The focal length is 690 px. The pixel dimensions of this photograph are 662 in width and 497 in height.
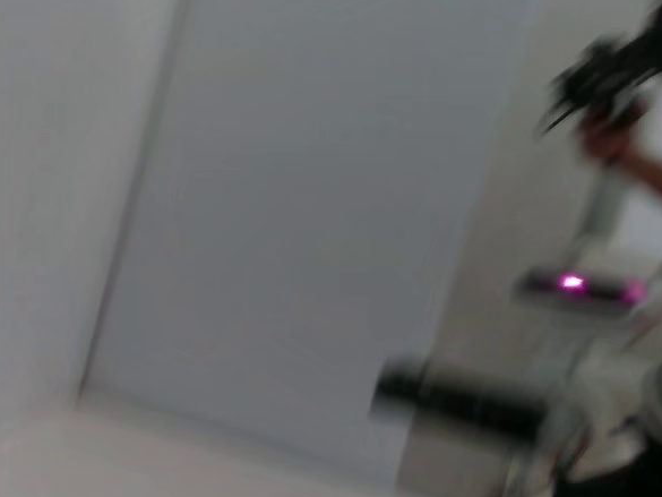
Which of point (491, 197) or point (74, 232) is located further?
point (491, 197)

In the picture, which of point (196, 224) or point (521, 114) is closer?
point (196, 224)

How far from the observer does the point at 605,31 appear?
1.73 meters

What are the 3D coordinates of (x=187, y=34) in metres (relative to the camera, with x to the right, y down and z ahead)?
(-0.168, -0.251, 0.812)

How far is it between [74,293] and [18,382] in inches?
4.40

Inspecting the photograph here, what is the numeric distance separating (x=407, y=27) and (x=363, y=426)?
465 mm

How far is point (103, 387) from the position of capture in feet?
2.77

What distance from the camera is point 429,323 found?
0.80m

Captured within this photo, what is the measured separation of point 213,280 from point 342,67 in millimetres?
293

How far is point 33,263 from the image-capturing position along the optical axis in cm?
67.7

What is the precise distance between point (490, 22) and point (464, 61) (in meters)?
0.05

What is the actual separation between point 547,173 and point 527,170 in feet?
0.15

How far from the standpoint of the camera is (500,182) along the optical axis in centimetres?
170.5

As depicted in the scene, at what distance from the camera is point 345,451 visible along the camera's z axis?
0.82 metres

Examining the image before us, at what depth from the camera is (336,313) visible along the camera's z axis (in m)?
0.81

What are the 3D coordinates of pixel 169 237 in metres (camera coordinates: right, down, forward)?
(-0.195, -0.014, 0.832)

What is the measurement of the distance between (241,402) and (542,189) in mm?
1118

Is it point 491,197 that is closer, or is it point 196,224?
point 196,224

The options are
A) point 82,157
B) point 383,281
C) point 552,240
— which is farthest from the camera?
point 552,240

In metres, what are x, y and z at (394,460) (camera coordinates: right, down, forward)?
(0.075, 0.250, 0.815)

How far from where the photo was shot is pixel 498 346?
169.1cm

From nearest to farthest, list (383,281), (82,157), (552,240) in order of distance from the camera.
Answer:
(82,157), (383,281), (552,240)

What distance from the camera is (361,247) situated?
2.648 feet
